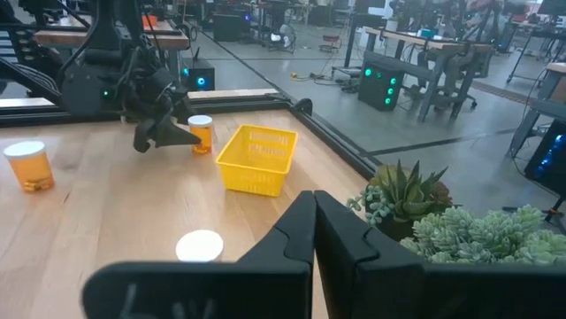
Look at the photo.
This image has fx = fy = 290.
Prompt: Which would the camera see as farther away: point (x=378, y=203) or point (x=347, y=231)? Answer in JSON.
Response: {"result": "point (x=378, y=203)"}

Prompt: Which would the camera see as farther away: point (x=469, y=240) or point (x=520, y=98)? Answer in JSON.
Response: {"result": "point (x=520, y=98)"}

Prompt: Which would the camera see as farther away: point (x=243, y=248) or point (x=107, y=139)? Answer in JSON.
Response: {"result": "point (x=107, y=139)"}

Prompt: Any idea how far point (x=107, y=139) is from point (x=347, y=231) (centimetres)? Answer in JSON.
Response: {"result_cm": 63.3}

